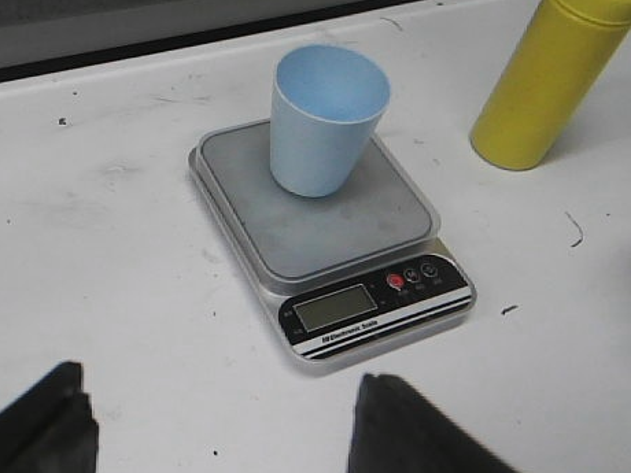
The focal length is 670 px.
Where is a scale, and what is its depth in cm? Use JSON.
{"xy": [351, 273], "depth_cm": 46.0}
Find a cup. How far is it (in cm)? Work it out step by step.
Location: (329, 99)
Edges: (282, 185), (350, 49)
Size in pixels = √((350 - 282)² + (185 - 49)²) = 152 px
True size ≈ 10.0 cm
Distance = focal length · true size / size in pixels = 670 · 10.0 / 152 = 44.1 cm
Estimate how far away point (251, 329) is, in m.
0.453
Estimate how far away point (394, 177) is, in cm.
50.3
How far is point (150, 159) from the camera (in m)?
0.534
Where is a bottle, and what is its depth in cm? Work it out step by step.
Location: (589, 8)
Edges: (523, 37), (594, 79)
Size in pixels = √((594 - 523)² + (79 - 37)²) = 82 px
True size ≈ 5.9 cm
Distance = focal length · true size / size in pixels = 670 · 5.9 / 82 = 48.2 cm
